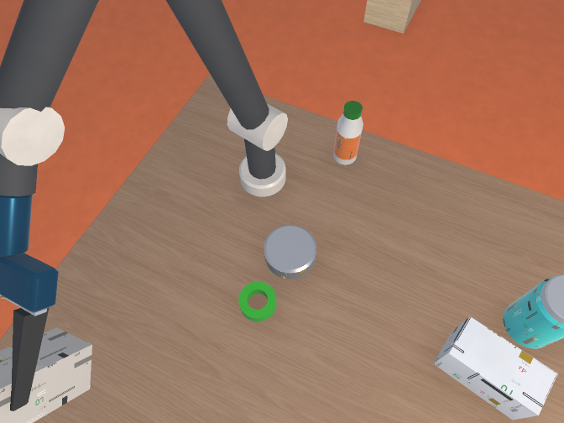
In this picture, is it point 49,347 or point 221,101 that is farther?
point 221,101

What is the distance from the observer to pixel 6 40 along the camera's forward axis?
2211mm

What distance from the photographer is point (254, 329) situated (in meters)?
0.68

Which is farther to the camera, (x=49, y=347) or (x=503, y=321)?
(x=503, y=321)

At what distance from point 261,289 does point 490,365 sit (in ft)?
1.08

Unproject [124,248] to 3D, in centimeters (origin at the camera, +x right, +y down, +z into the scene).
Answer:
(-26.9, 6.2, 74.7)

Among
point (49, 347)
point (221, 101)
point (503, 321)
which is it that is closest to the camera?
point (49, 347)

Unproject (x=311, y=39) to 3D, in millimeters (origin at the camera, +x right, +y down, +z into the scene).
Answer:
(146, -843, 2162)

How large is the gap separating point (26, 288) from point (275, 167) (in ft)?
1.48

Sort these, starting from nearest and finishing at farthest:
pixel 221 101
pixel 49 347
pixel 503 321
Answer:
pixel 49 347 → pixel 503 321 → pixel 221 101

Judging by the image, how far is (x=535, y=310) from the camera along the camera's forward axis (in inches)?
22.90

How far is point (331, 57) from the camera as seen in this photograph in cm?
209.9

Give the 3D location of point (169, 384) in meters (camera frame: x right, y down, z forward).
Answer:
(-0.163, 0.253, 0.638)

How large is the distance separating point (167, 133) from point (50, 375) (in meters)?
0.50

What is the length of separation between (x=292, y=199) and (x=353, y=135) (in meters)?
0.15

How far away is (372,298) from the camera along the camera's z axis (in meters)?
0.70

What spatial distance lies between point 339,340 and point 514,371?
0.23m

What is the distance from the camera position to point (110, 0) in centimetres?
235.2

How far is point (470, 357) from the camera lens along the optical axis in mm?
578

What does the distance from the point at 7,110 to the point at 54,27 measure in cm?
9.5

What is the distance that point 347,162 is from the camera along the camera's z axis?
32.17 inches

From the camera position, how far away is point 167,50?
2.15 metres
